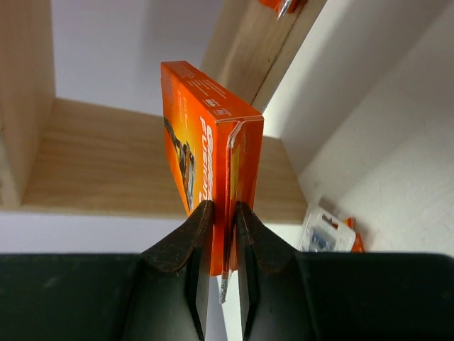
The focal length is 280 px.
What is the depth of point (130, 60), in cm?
51.9
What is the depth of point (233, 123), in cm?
11.9
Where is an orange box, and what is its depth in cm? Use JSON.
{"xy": [213, 128], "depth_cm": 12.3}
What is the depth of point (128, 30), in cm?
48.1
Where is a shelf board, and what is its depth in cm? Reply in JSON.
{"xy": [101, 165], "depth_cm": 37.2}
